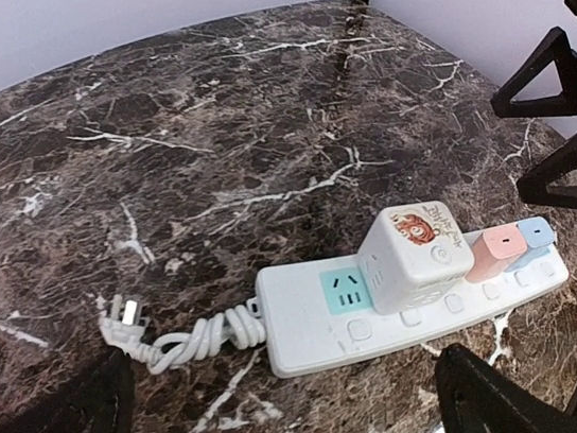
### Choose right or left: where is the tiger-printed charger at 414,255 relative to the blue charger at 537,231 in the photo?
A: left B: right
A

### Measured directly from the gripper's fingertips, is the pink charger at 499,246 more than 400 mm away?
A: Yes B: No
B

### Does a forward translation of 260 mm leave the gripper's fingertips short of the point level with the blue charger at 537,231?
A: No B: Yes
A

